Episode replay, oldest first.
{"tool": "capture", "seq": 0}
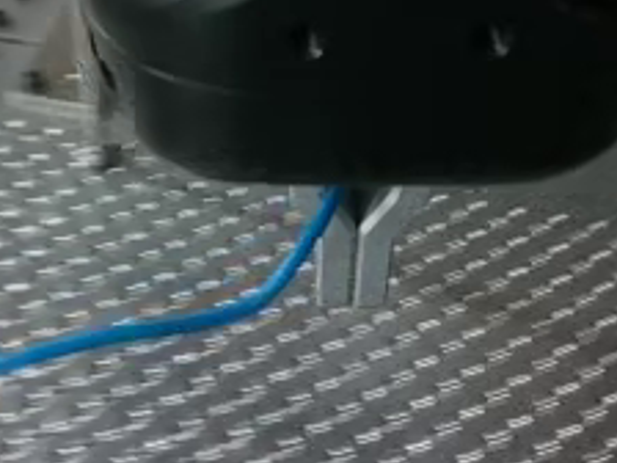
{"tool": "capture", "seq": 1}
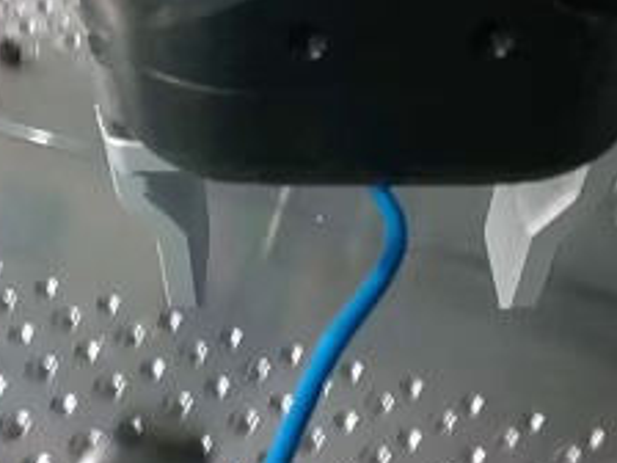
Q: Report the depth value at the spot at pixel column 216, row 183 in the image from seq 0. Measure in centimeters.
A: 41.6
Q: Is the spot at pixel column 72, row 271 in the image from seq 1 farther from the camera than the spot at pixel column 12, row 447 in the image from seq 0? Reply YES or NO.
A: NO
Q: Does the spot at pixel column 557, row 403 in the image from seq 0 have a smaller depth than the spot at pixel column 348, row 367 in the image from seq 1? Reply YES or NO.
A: NO
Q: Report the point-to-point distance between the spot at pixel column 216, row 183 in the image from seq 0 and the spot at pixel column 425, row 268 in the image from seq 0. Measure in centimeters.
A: 11.1
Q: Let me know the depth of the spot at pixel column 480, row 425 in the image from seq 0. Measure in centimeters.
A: 34.0
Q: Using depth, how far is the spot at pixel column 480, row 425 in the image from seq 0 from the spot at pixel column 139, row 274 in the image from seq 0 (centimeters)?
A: 16.0
